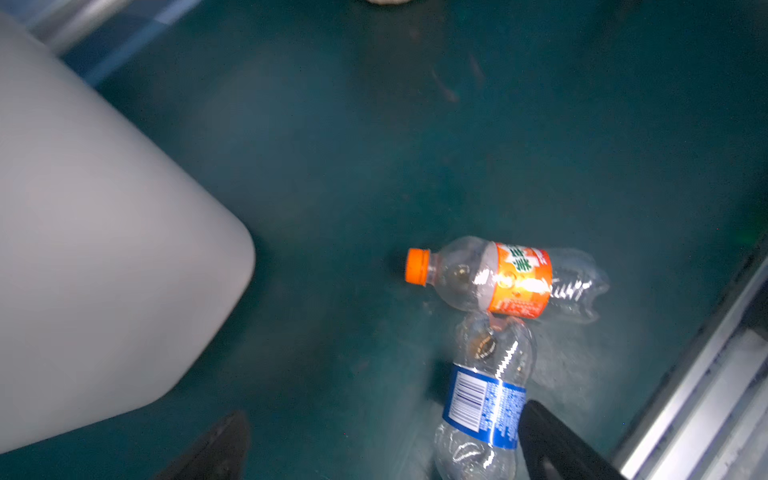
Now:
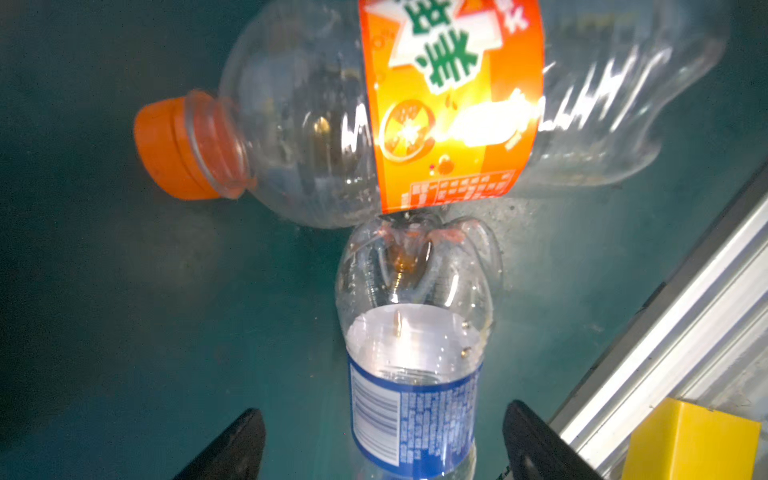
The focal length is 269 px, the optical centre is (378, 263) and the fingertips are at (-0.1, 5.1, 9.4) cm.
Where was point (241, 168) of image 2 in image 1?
[434, 277]
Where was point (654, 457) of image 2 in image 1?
out of view
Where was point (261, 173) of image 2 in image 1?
[440, 281]
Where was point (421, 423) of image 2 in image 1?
[494, 403]
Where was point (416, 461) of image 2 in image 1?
[488, 429]
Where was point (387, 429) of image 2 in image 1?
[475, 405]
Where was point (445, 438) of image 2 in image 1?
[505, 421]
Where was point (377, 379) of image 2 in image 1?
[473, 373]
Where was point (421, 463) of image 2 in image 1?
[491, 431]
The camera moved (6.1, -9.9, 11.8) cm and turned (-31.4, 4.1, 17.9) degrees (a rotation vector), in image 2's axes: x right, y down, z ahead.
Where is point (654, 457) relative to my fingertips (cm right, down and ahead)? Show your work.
Match in image 1: out of view, so can't triangulate
Depth ~ 16.2 cm
Right of the camera ~ 16.9 cm
Down from the camera ~ 10.9 cm
Offset = (right, down, depth) - fingertips = (16.9, 10.9, 16.2) - (-0.1, 5.1, 9.4) = (17.0, 5.8, 6.8) cm
Would closing now pinch that exact spot? no
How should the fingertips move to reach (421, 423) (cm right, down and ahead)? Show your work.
Match in image 1: (494, 403)
Lens distortion: small
With the camera's turn undone = (494, 403) rotated by (31.4, -4.1, -17.9) degrees = (475, 211)
Disparity in y = 211 - 423 = -212 px
Pixels from centre = 211 - 263 = -52 px
Depth = (focal length * move down - pixels from centre * move ahead) / disparity = (269 * (-9.9) - (-52) * 11.8) / (-212) = (-2663.1 - (-613.6)) / (-212) = -2049.5 / (-212) = 9.7 cm
Right of the camera ~ 1.5 cm
Down from the camera ~ 5.3 cm
Offset = (right, down, depth) - fingertips = (1.5, 5.3, 9.7) - (-0.1, 5.1, 9.4) = (1.6, 0.2, 0.3) cm
Would closing now pinch that exact spot? yes
